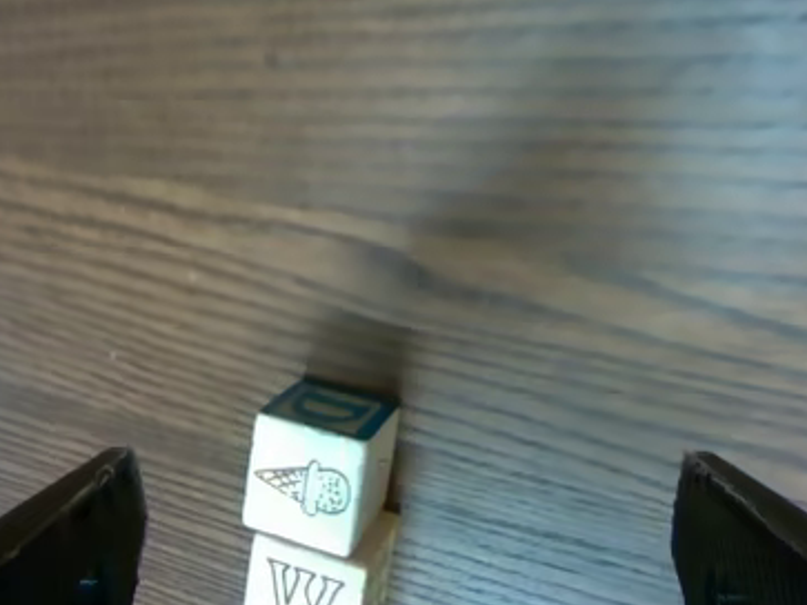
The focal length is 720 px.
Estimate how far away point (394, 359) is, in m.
0.198
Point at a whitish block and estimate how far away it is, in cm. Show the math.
Position in the image: (325, 428)
Edges: (300, 543), (339, 385)
Apparent size = √((339 − 300)² + (543 − 385)²) = 163 px
True size ≈ 4.1 cm
Distance = focal length × true size ÷ apparent size = 720 × 4.1 ÷ 163 = 18.1 cm
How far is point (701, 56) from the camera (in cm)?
17.2
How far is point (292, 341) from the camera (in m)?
0.206
